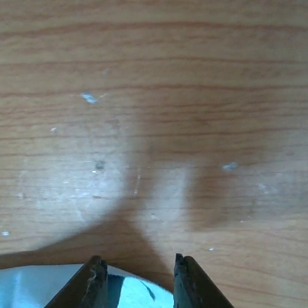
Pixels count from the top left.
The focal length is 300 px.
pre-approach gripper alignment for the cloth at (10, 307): Left by 6 cm / down by 5 cm
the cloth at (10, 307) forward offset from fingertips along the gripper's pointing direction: 2 cm
